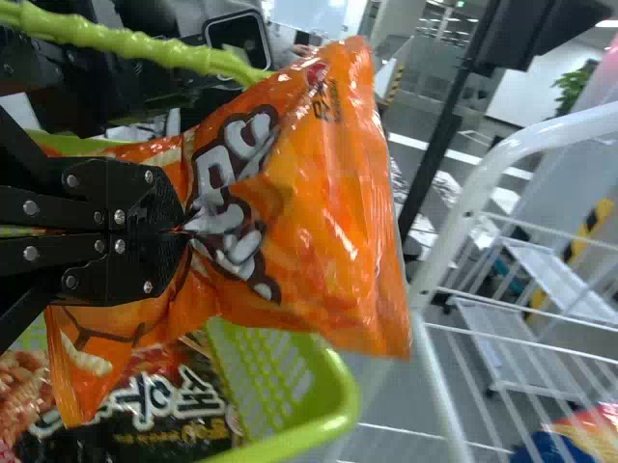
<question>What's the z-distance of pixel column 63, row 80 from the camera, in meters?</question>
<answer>Estimated at 0.23m.</answer>
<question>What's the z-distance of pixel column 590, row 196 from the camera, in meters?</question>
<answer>Estimated at 1.76m.</answer>
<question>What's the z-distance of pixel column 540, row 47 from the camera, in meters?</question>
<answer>Estimated at 1.53m.</answer>
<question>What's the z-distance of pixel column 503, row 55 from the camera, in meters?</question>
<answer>Estimated at 1.57m.</answer>
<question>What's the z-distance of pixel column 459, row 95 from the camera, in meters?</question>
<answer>Estimated at 1.76m.</answer>
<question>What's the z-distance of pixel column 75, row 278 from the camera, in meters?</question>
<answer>Estimated at 0.11m.</answer>
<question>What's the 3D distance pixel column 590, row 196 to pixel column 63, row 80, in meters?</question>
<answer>I'd say 2.10m.</answer>
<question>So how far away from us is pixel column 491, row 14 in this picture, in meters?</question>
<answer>The depth is 1.57m.</answer>
